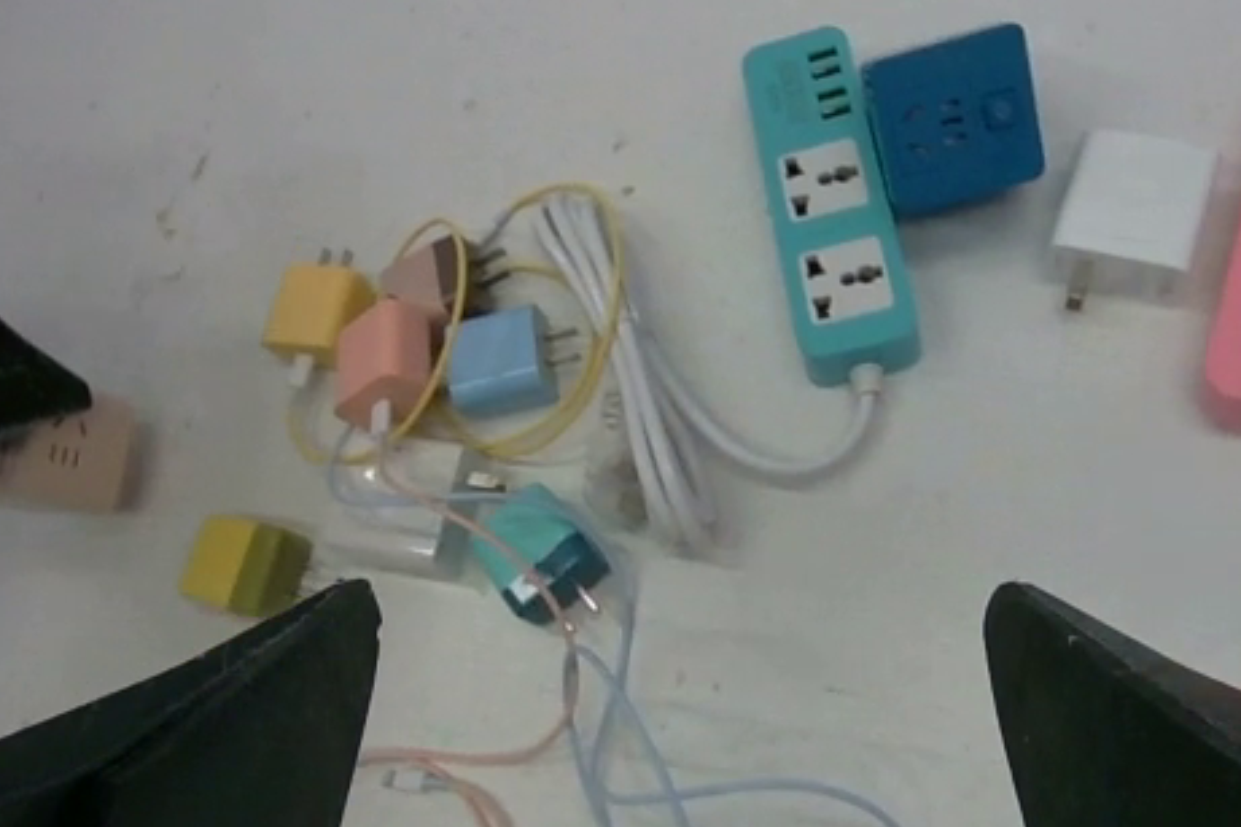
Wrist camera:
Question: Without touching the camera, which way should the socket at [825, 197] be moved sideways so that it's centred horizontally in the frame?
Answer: left

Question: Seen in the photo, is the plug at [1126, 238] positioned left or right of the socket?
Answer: right

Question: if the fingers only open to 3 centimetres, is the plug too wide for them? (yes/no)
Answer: yes

